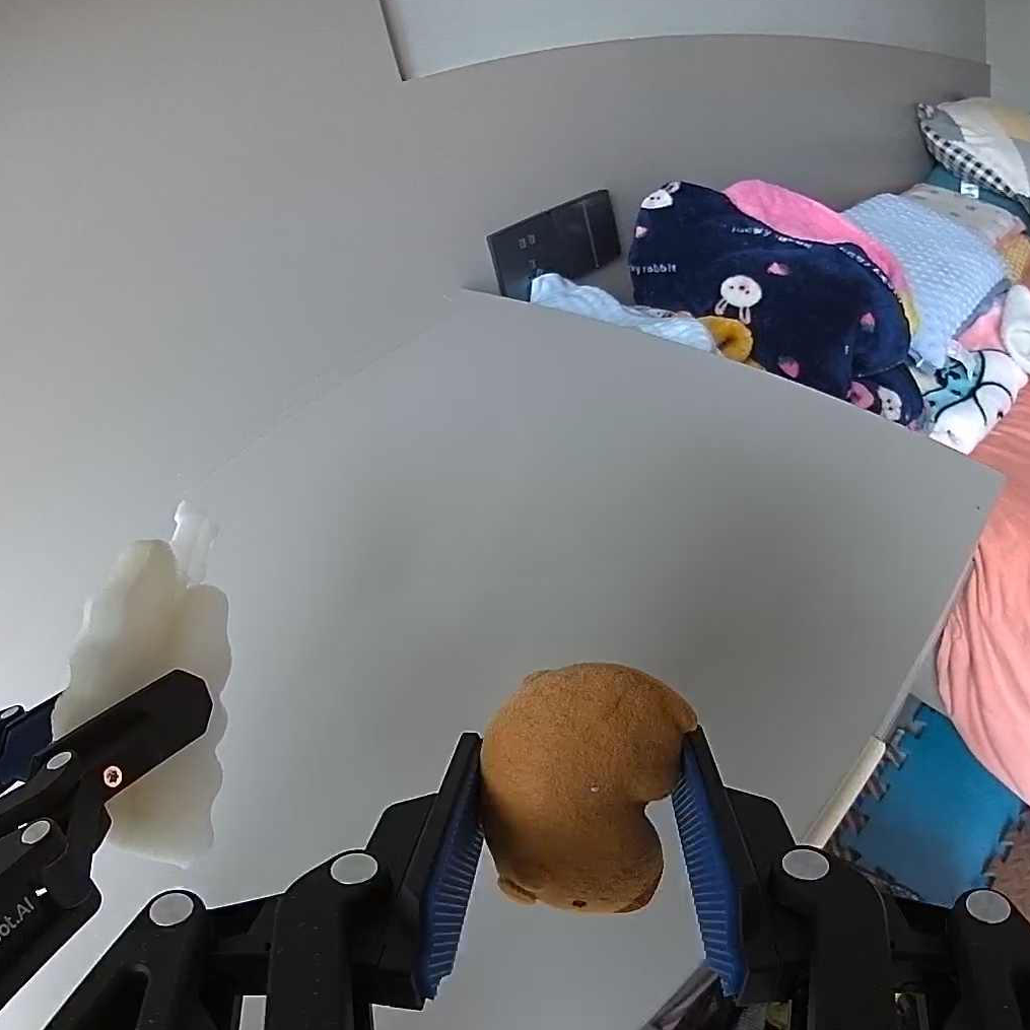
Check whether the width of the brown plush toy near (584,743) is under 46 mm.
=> yes
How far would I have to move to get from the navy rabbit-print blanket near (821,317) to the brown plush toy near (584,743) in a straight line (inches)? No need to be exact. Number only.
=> 20
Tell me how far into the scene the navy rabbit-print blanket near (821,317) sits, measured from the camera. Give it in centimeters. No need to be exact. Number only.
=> 48
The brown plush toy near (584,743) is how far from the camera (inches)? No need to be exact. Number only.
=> 4
